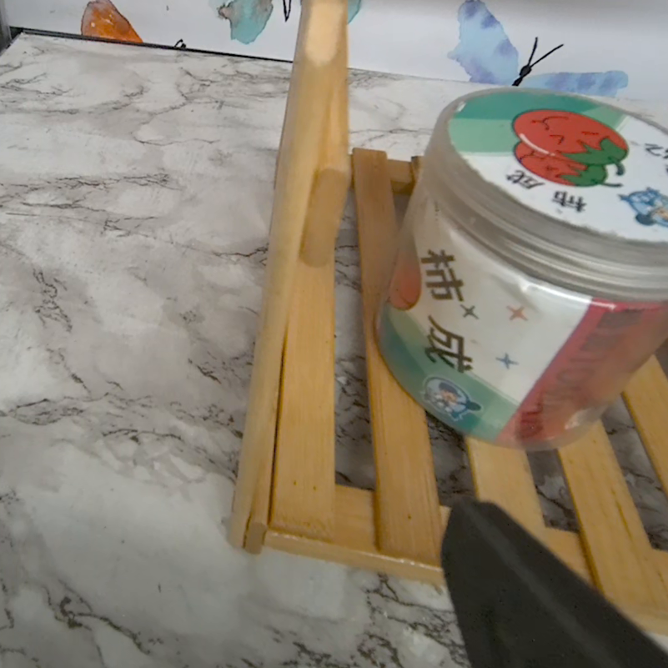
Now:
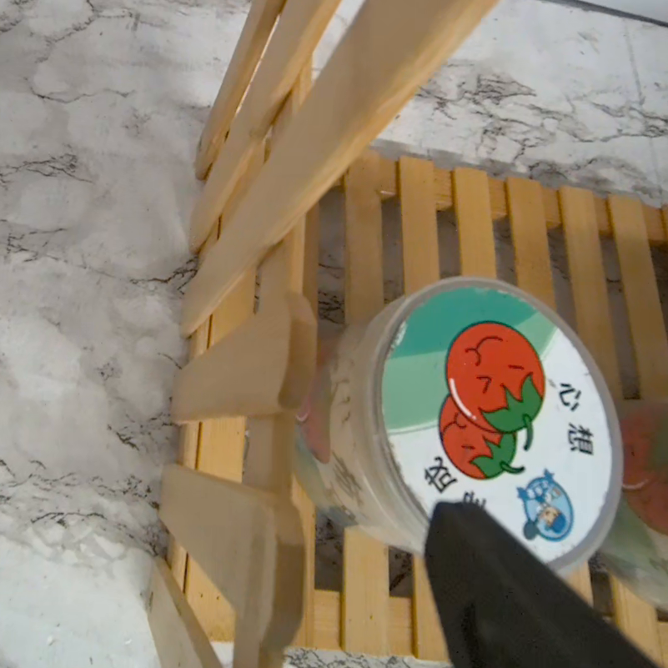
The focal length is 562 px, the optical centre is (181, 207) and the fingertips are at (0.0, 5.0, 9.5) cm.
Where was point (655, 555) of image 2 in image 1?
out of view
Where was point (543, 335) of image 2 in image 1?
[613, 118]
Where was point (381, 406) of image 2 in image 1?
[450, 143]
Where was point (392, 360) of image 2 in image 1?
[455, 119]
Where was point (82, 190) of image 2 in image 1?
[172, 194]
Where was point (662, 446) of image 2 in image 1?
out of view
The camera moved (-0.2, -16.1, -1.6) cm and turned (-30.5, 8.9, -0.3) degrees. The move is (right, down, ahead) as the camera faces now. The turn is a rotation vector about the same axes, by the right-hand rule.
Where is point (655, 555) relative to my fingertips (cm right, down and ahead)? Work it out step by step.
Match in image 1: out of view, so can't triangulate
Estimated depth ≈ 21.8 cm
Right of the camera ≈ 18.4 cm
Down from the camera ≈ 12.7 cm
Offset = (right, down, depth) - fingertips = (18.4, 12.7, 21.8) - (0.0, 5.0, 9.5) = (18.4, 7.7, 12.3) cm
Between the fingers? no
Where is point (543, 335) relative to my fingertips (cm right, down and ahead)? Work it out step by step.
Match in image 1: (613, 118)
Lens distortion: small
Corrected for the turn = (613, 118) rotated by (30.5, -8.9, 0.3) degrees = (575, -218)
Disparity in y = -218 - 335 = -553 px
Pixels from centre = -218 - 207 = -425 px
Depth = (focal length · move down - pixels from centre · move ahead) / disparity = (562 · (-16.1) - (-425) · (-1.6)) / (-553) = (-9048.2 - 680) / (-553) = -9728.2 / (-553) = 17.6 cm
Right of the camera ≈ 11.3 cm
Down from the camera ≈ 3.7 cm
Offset = (right, down, depth) - fingertips = (11.3, 3.7, 17.6) - (0.0, 5.0, 9.5) = (11.3, -1.3, 8.1) cm
Between the fingers? no
